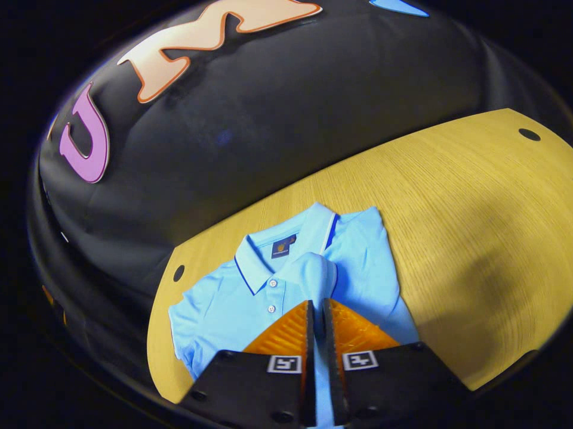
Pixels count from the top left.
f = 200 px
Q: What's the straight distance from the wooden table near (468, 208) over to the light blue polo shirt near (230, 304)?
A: 0.323 m
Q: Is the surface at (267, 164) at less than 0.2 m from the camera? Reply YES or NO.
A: NO
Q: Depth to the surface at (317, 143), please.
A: 0.301 m
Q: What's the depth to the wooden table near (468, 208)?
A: 0.128 m
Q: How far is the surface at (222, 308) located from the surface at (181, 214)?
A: 0.288 m
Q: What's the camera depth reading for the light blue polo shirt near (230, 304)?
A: 0.232 m
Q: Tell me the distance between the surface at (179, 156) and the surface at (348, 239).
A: 0.331 m
